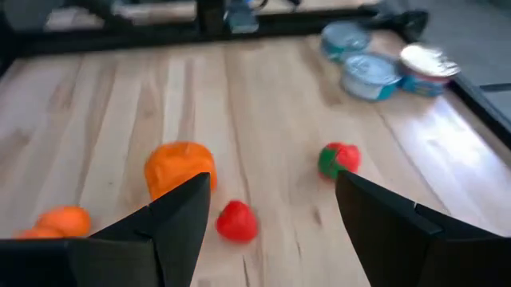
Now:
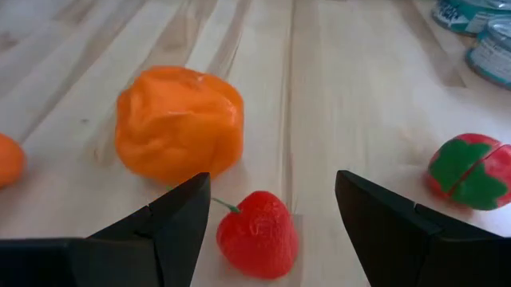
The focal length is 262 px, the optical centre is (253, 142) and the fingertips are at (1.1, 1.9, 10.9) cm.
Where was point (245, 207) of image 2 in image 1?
[226, 211]
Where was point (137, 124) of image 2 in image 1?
[164, 184]
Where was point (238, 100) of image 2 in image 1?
[209, 155]
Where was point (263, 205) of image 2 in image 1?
[236, 207]
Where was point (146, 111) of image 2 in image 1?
[166, 177]
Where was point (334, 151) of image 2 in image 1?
[268, 165]
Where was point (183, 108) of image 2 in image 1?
[184, 170]
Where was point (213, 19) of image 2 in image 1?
[171, 87]
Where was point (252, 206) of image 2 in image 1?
[230, 209]
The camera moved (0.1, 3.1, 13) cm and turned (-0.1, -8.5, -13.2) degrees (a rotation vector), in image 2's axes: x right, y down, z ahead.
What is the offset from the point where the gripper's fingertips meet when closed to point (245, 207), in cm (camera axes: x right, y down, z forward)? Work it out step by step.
Match in image 1: (226, 211)
Lens distortion: small
Corrected for the turn = (226, 211) rotated by (0.1, 8.5, 13.2) degrees = (250, 206)
Shift in x = 250 - 245 = 5 px, too small to triangulate
Depth ~ 12.7 cm
Right of the camera = (x - centre x) * depth / focal length = (245 - 253) * 12.7 / 262 = -0.4 cm
Down from the camera = (y - centre y) * depth / focal length = (207 - 142) * 12.7 / 262 = 3.2 cm
From the fingertips = (right, down, depth) - fingertips = (-0.4, 3.2, 12.7) - (1.1, 1.9, 10.9) = (-1.5, 1.3, 1.8) cm
Between the fingers? no
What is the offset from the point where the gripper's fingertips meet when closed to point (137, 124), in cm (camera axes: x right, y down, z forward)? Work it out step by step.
Match in image 1: (164, 184)
Lens distortion: small
Corrected for the turn = (164, 184) rotated by (0.1, 8.5, 13.2) degrees = (198, 166)
Shift in x = 198 - 137 = 61 px
Pixels from centre = 198 - 253 = -55 px
Depth = (focal length * move right - pixels from centre * move ahead) / shift = (262 * 0.1 - (-55) * 13) / 61 = (26.2 - (-715)) / 61 = 741.2 / 61 = 12.2 cm
Right of the camera = (x - centre x) * depth / focal length = (137 - 253) * 12.2 / 262 = -5.4 cm
Down from the camera = (y - centre y) * depth / focal length = (124 - 142) * 12.2 / 262 = -0.8 cm
From the fingertips = (right, down, depth) - fingertips = (-5.4, -0.8, 12.2) - (1.1, 1.9, 10.9) = (-6.5, -2.7, 1.3) cm
Between the fingers? no
